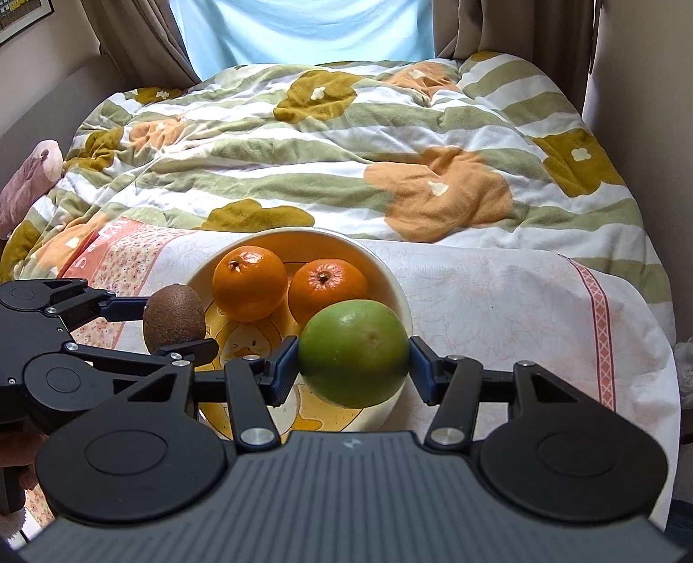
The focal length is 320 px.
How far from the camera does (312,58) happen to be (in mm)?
1203

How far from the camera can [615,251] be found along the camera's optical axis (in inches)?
15.72

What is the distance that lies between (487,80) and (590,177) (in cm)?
46.1

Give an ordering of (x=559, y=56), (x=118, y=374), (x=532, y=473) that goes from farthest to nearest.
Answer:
(x=559, y=56) > (x=118, y=374) > (x=532, y=473)

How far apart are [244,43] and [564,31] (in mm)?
1347

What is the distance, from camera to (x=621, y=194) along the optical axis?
452 mm

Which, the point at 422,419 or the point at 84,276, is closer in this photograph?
the point at 422,419

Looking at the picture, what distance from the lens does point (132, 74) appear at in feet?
3.67

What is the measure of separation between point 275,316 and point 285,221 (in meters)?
0.35

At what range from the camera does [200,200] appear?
0.69 meters

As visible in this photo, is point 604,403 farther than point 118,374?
Yes

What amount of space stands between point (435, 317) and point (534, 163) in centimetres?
50.9

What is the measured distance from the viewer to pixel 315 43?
1.15 metres

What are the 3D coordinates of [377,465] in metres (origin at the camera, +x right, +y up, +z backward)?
(0.005, -0.035, -0.049)

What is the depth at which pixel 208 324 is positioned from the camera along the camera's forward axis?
0.26m

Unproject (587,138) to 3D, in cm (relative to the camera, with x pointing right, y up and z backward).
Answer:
(58.6, 31.6, -59.1)

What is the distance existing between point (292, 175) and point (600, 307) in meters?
0.59

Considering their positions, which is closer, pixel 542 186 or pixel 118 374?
pixel 118 374

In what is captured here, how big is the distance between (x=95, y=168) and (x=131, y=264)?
2.716 feet

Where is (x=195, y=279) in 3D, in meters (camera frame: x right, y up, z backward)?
(-0.136, -0.012, -0.260)

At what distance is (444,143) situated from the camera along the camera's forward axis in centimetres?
64.2

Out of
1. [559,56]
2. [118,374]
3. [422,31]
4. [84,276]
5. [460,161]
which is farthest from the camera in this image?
[422,31]

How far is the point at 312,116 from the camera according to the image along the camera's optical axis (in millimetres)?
769
